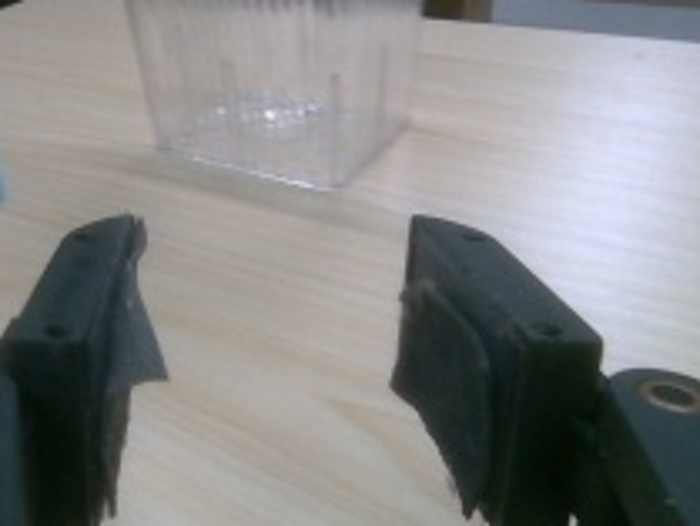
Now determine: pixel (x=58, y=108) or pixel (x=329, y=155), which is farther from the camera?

Pixel (x=58, y=108).

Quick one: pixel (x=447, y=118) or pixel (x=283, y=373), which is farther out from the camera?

Pixel (x=447, y=118).

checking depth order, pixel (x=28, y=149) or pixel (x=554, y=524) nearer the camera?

Pixel (x=554, y=524).

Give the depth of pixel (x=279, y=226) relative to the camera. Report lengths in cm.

Roughly 28.4 cm.

